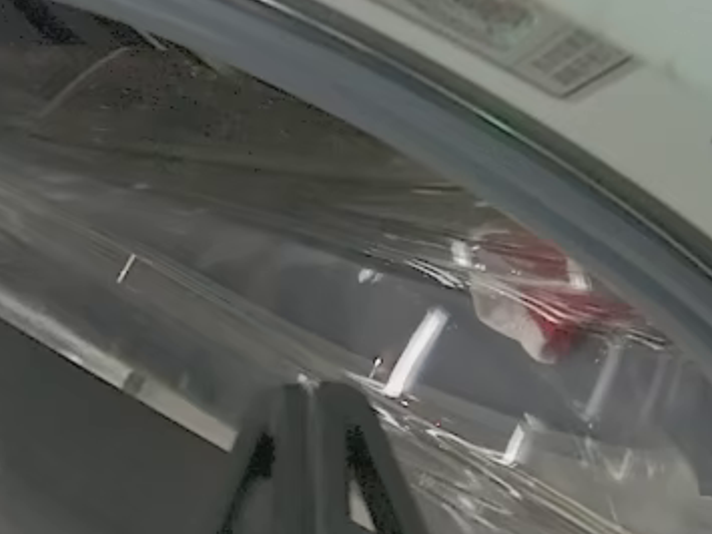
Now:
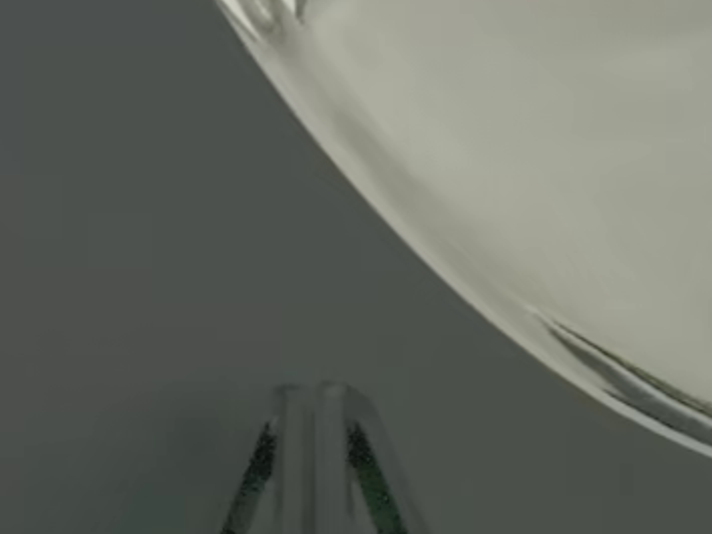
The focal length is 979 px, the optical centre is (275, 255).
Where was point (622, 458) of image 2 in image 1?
out of view
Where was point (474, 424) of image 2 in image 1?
out of view
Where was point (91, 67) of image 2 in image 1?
out of view
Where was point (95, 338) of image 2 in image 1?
out of view
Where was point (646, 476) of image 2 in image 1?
out of view
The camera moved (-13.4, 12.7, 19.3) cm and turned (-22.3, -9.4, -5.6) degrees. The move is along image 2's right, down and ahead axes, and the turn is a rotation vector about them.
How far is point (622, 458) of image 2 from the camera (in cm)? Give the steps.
Same point in image 1: out of view, so can't triangulate
Estimated depth ~ 13.3 cm
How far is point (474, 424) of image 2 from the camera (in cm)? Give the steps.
Same point in image 1: out of view, so can't triangulate
Estimated depth ~ 12.2 cm
